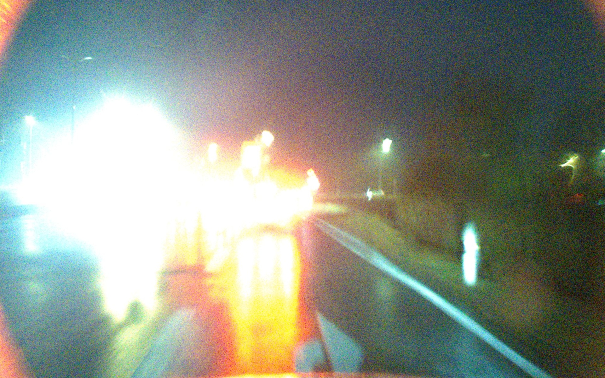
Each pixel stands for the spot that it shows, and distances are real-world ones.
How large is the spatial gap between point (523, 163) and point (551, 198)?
7.53 ft

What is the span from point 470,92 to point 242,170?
51.7m

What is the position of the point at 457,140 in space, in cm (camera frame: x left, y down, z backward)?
(-515, -148, -1747)

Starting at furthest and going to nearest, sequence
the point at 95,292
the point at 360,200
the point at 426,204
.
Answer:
the point at 360,200 → the point at 426,204 → the point at 95,292

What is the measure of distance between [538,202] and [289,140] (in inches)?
2265

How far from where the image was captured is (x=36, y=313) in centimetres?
596

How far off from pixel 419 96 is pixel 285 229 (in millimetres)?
8084

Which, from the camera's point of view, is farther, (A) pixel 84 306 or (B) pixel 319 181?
(B) pixel 319 181

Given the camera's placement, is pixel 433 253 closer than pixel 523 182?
Yes

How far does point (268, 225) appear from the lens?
54.1 ft

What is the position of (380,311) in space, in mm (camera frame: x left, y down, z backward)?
(-895, 1466, -6221)

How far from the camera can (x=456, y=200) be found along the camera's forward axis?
15.6m

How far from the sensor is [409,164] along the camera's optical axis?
21.9 m

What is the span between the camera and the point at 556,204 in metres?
10.1

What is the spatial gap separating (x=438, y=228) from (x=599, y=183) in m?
7.45

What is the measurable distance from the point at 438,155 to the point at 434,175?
86 cm

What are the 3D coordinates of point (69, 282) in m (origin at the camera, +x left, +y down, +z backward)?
(3.60, 1.40, -7.69)

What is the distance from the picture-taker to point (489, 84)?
53.1 feet

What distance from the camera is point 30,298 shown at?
6711mm

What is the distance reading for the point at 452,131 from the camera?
1755cm

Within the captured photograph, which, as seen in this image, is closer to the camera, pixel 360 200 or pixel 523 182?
pixel 523 182

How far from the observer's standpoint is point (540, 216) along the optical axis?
10837mm

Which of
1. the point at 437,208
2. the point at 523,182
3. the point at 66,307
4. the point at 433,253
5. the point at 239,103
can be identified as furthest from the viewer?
the point at 239,103
